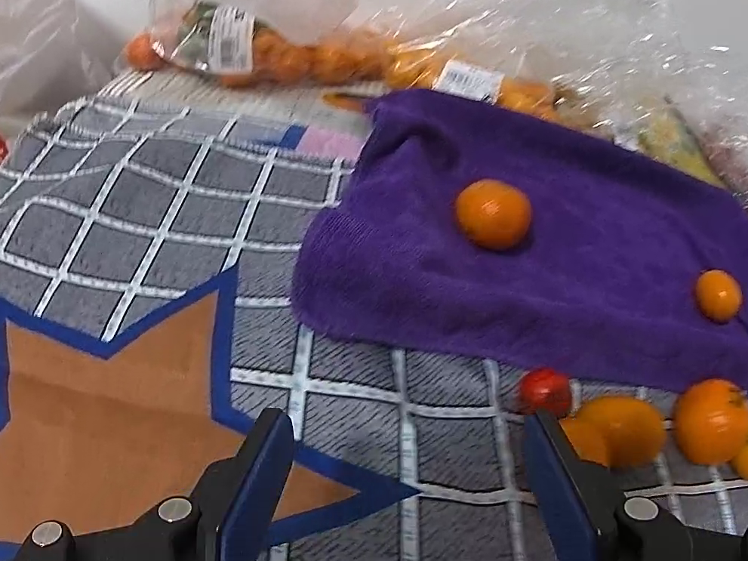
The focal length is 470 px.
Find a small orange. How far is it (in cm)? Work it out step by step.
Pixel: (492, 209)
Edges: (456, 201), (529, 229)
Span in pixels = sqrt((529 - 456)^2 + (229 - 201)^2) = 78 px
Actual span: about 4.2 cm
Distance from the camera = focal length * actual span / span in pixels = 470 * 4.2 / 78 = 25.3 cm
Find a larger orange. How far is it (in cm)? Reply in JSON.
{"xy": [715, 414], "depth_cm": 17.8}
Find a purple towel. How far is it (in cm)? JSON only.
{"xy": [593, 325], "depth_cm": 19.3}
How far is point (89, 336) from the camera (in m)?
0.16
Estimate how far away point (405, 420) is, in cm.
17.5
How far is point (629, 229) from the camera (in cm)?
31.8
